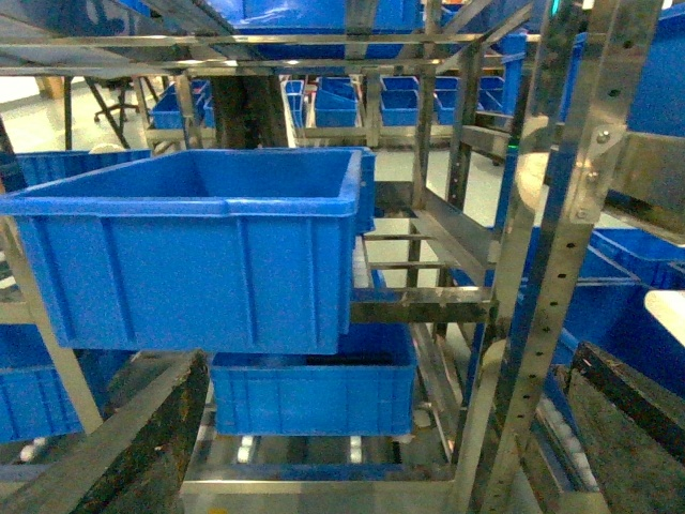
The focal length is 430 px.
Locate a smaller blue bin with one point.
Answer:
(316, 391)

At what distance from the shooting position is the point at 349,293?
46.0cm

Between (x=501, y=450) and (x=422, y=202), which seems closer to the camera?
(x=501, y=450)

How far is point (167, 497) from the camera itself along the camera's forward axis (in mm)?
82

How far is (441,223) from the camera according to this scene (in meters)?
1.065

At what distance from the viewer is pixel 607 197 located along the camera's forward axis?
583 millimetres

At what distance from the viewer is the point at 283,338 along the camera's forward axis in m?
0.459

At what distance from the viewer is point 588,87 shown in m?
0.512

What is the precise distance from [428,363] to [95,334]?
85.2 cm

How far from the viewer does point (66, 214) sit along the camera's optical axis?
1.339 ft

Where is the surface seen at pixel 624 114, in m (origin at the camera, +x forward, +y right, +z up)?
(0.518, 0.325, 0.183)

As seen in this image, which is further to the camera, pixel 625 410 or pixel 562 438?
pixel 562 438

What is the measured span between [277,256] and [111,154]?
33.30 inches

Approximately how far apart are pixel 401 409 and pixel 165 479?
862mm

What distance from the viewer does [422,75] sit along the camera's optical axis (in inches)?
43.88

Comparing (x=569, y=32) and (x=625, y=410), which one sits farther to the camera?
(x=569, y=32)

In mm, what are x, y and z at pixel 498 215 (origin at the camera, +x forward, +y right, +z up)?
(591, 197, 69)

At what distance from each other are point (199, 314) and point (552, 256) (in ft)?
1.586
